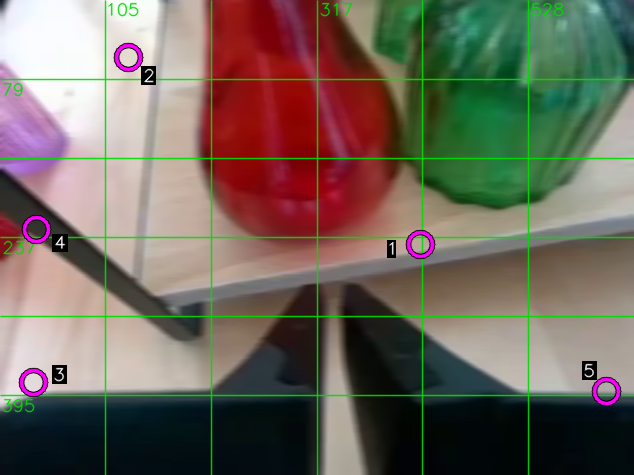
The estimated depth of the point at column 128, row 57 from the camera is 302 mm.
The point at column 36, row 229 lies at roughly 101 mm from the camera.
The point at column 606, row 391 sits 161 mm from the camera.
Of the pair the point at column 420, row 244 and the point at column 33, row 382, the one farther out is the point at column 33, row 382.
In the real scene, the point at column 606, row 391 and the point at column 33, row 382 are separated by 234 mm, point to point.
